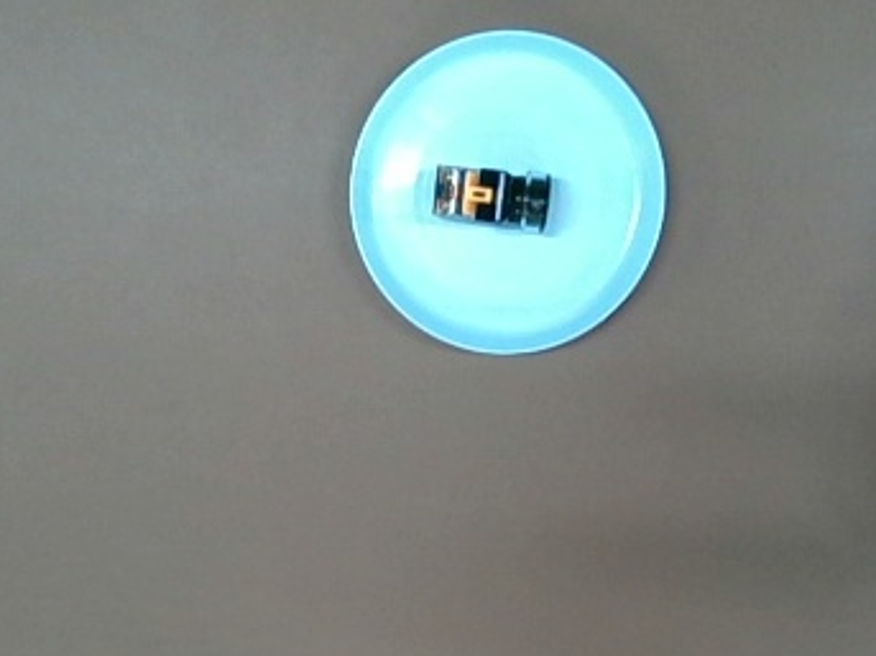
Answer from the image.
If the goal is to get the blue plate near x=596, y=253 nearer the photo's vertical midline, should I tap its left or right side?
right
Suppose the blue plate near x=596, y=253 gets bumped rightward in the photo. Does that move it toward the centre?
no
